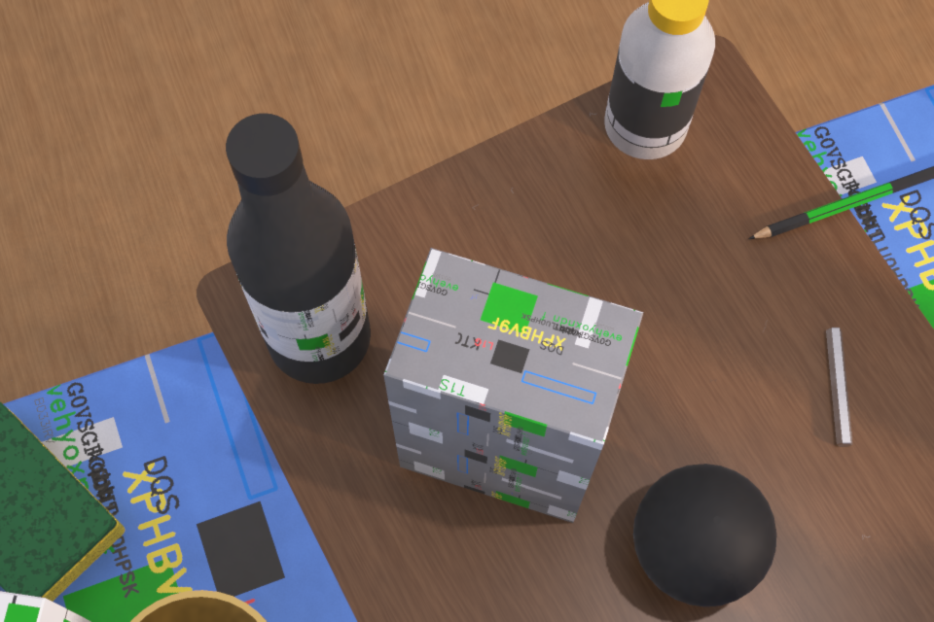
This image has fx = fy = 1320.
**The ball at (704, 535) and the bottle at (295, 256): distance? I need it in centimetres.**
Somewhere around 24.1 centimetres.

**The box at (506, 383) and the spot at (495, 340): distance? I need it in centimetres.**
Somewhere around 2.0 centimetres.

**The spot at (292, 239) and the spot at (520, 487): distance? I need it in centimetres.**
Somewhere around 18.7 centimetres.

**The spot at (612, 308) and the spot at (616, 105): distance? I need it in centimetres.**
Somewhere around 21.7 centimetres.

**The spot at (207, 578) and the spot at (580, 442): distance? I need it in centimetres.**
Somewhere around 24.8 centimetres.

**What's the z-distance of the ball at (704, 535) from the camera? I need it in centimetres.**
It's roughly 64.9 centimetres from the lens.

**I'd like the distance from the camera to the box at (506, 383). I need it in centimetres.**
Depth: 57.7 centimetres.

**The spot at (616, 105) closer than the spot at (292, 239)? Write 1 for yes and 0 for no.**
0

